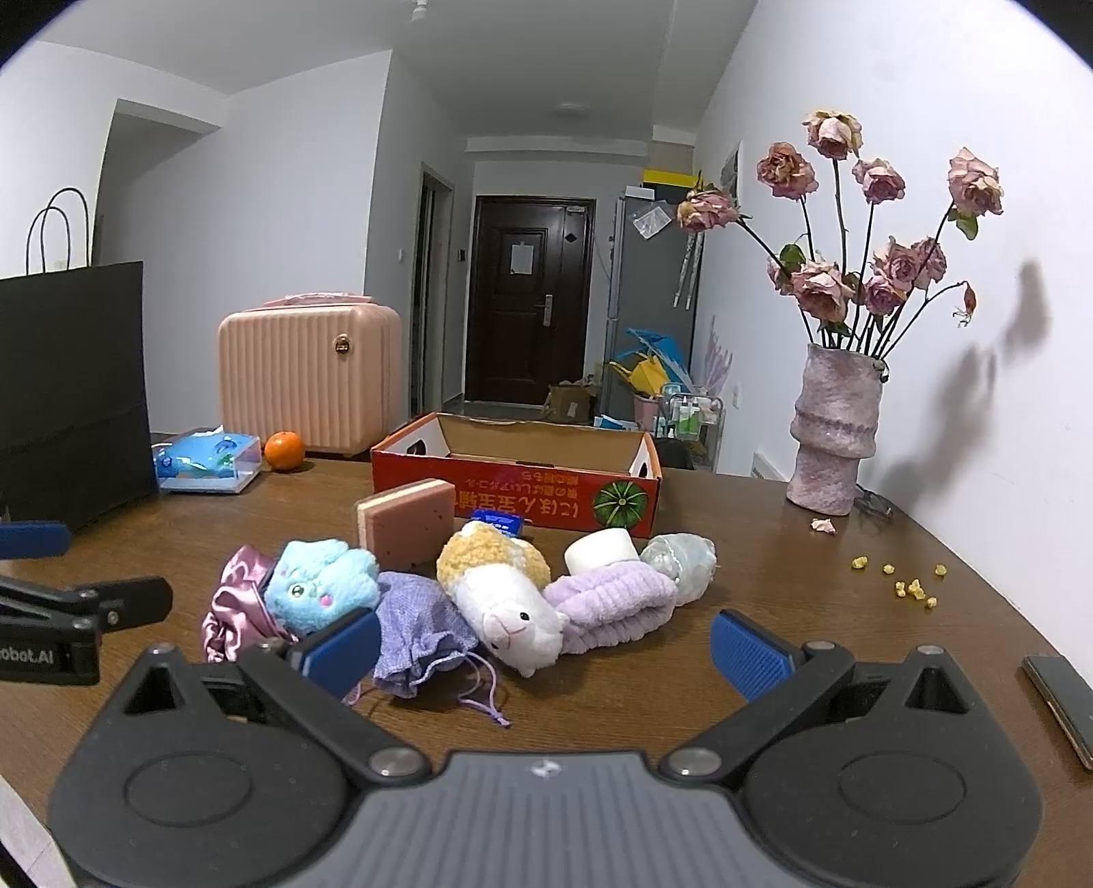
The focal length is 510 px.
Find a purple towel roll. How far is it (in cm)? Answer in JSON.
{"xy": [612, 602], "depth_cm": 35.4}
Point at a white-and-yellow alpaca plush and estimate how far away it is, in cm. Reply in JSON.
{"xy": [509, 602], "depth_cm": 31.6}
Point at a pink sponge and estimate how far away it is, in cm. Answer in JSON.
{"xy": [407, 523], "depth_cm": 43.9}
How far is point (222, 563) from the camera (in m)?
0.42
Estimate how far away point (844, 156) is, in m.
0.44
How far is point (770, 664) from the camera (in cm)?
10.1
